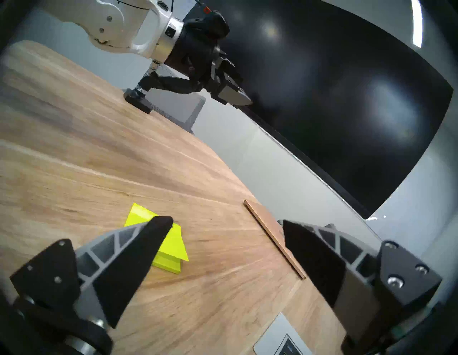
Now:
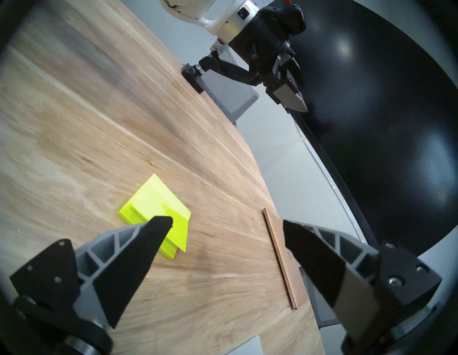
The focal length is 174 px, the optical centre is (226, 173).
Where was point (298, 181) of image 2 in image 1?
[266, 165]
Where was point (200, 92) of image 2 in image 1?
[148, 112]
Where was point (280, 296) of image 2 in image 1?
[287, 272]
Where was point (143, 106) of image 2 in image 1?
[101, 143]
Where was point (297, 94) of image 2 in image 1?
[239, 91]
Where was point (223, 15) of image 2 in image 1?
[153, 38]
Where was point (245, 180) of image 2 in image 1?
[219, 181]
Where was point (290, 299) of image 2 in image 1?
[297, 271]
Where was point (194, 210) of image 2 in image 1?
[183, 223]
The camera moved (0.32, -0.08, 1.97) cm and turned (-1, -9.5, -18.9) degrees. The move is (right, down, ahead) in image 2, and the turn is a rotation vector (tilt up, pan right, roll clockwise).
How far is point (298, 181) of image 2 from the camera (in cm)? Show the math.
Same point in image 1: (266, 165)
Lens distortion: small
With the camera's turn undone = (266, 165) rotated by (1, 9.5, 18.9) degrees = (298, 181)
Parallax in x = 298 - 298 = 0 px, too small to triangulate
Estimated depth ~ 267.3 cm
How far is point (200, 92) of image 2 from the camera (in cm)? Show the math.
Same point in image 1: (148, 112)
Lens distortion: small
With the camera's turn undone = (148, 112) rotated by (1, 9.5, 18.9) degrees = (203, 95)
Parallax in x = 203 - 200 = 3 px, too small to triangulate
Estimated depth ~ 60.8 cm
